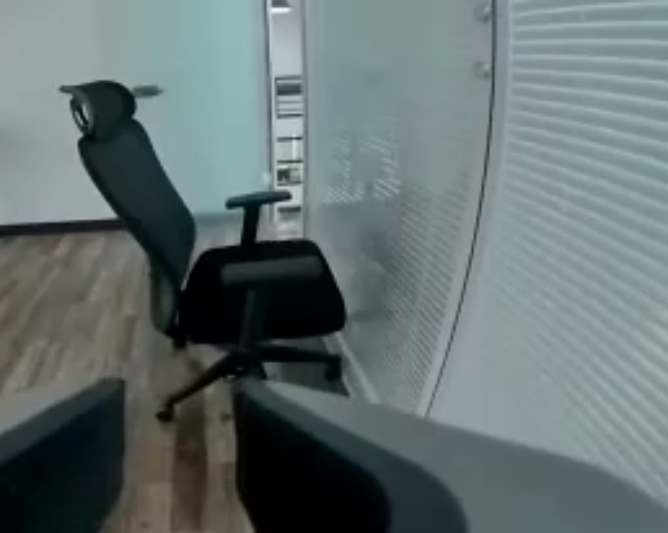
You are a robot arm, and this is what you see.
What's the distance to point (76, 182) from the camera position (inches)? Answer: 90.5
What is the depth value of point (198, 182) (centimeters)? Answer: 261.3
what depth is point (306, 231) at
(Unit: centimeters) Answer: 192.9
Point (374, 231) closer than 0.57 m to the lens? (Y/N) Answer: N.
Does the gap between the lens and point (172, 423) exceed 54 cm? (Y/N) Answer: Y.
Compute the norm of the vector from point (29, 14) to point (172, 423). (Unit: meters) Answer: 2.649
